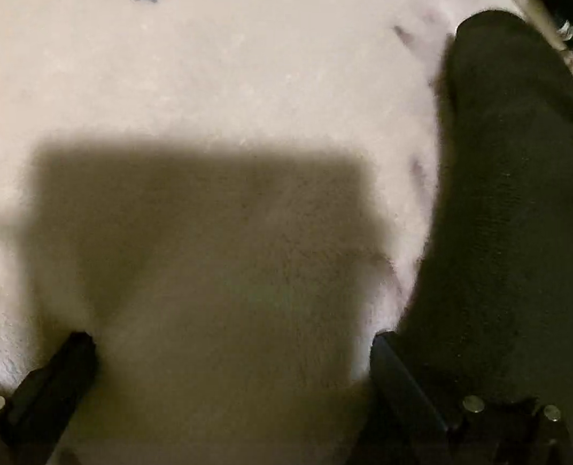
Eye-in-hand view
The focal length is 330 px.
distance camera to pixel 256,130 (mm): 92
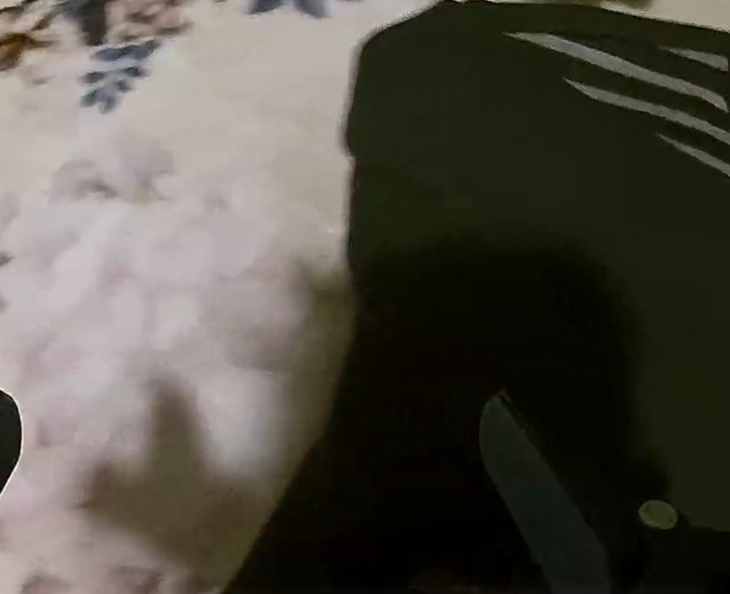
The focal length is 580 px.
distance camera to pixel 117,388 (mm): 181
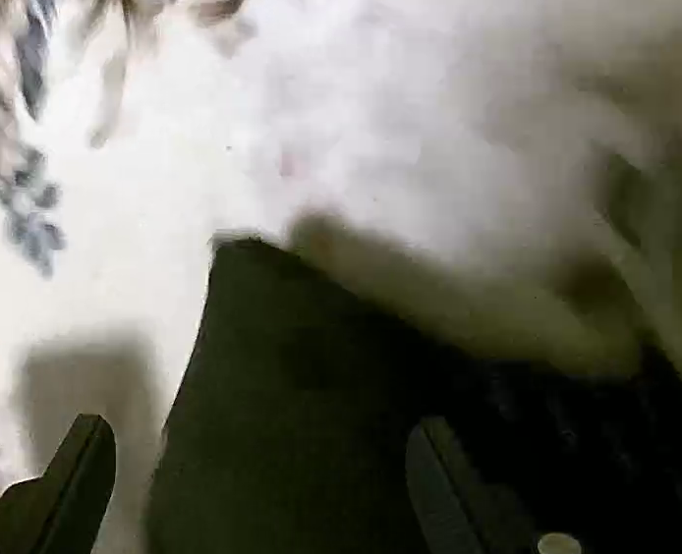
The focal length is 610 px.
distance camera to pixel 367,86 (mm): 198
